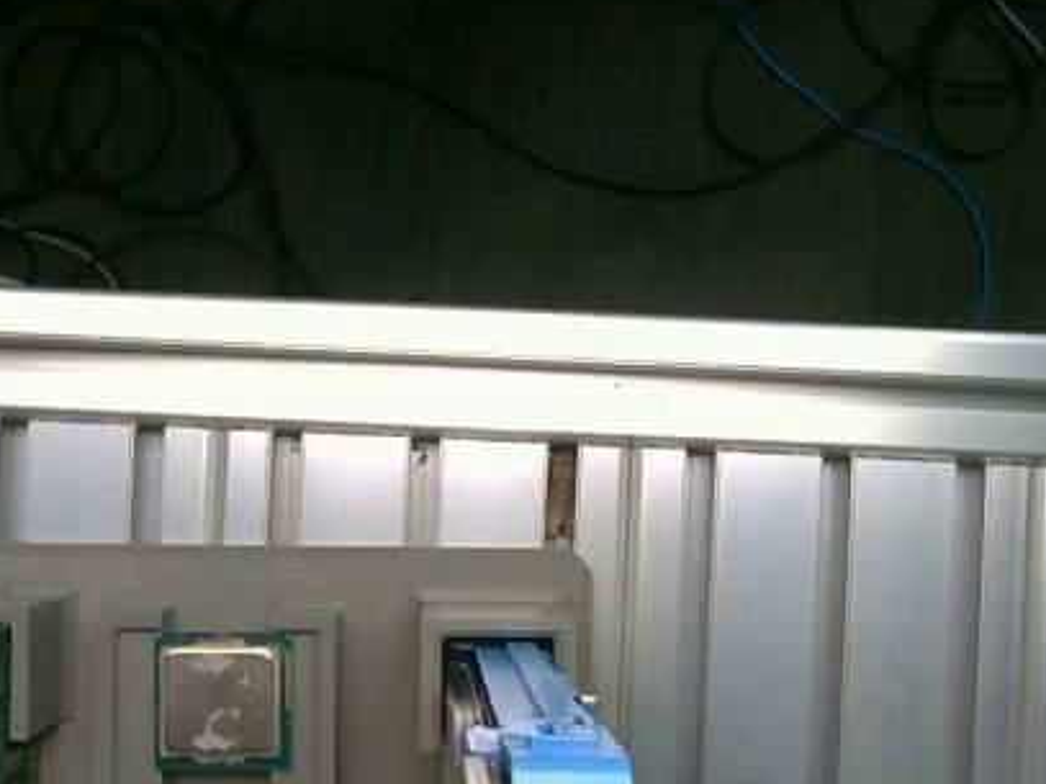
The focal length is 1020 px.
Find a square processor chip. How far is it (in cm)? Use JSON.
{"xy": [219, 703], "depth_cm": 26.9}
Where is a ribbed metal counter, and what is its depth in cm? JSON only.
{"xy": [934, 615], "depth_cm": 29.3}
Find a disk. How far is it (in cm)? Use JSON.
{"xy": [523, 685], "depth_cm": 20.3}
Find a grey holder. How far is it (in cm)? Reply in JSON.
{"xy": [345, 587], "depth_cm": 28.2}
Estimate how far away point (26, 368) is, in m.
0.292
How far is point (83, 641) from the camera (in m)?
0.278
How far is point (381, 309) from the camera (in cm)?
29.1
